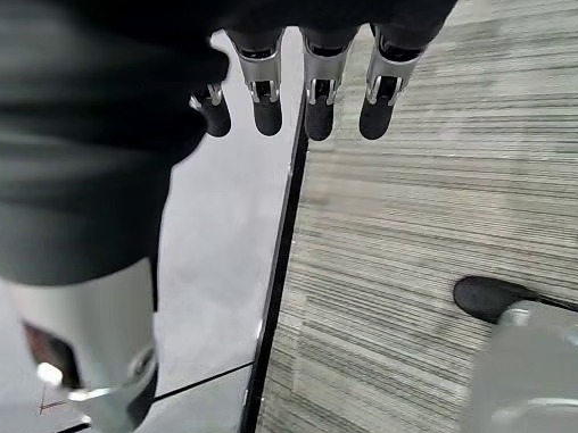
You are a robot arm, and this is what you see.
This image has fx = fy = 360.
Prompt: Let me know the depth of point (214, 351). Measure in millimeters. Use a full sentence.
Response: Relative to the camera, point (214, 351) sits at a depth of 640 millimeters.

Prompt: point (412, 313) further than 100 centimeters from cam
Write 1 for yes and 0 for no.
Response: 0

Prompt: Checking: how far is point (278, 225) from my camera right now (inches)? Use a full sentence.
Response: Seen from the camera, point (278, 225) lies at a depth of 28.6 inches.

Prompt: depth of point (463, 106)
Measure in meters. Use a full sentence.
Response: The z-distance from the camera to point (463, 106) is 0.619 meters.

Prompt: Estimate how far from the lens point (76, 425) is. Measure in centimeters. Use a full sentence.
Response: Point (76, 425) is at a depth of 46.5 centimeters.

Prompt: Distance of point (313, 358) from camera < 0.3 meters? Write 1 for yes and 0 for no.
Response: 0

